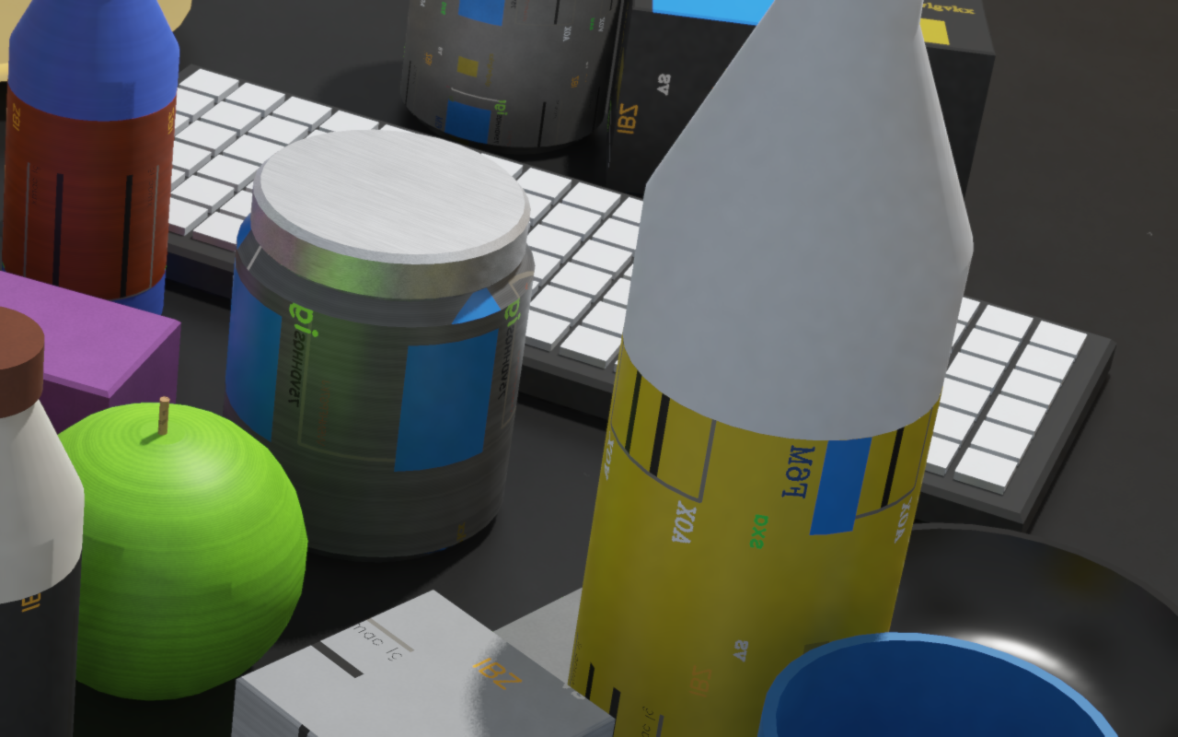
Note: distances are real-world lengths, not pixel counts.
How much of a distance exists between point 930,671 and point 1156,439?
1.055 ft

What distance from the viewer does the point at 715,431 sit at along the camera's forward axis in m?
0.661

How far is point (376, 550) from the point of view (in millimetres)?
849

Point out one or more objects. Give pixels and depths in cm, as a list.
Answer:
- jar (382, 336): 81.2 cm

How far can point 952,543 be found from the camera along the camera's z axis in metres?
0.863

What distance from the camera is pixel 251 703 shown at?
65.6 centimetres

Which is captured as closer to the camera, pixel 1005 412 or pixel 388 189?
pixel 388 189

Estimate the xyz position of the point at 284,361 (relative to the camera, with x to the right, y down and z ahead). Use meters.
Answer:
(-0.085, -0.002, 0.825)

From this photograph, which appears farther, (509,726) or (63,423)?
(63,423)

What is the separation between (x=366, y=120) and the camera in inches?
42.04

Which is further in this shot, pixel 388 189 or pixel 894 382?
pixel 388 189

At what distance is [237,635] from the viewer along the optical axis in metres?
0.761

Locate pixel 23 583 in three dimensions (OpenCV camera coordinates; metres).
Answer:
(-0.130, 0.050, 0.679)

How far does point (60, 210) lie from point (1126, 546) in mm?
348

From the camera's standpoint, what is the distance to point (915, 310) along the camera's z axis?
0.649 metres

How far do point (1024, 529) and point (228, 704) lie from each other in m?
0.262

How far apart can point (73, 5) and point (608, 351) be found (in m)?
0.201

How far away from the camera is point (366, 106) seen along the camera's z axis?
111.7 cm
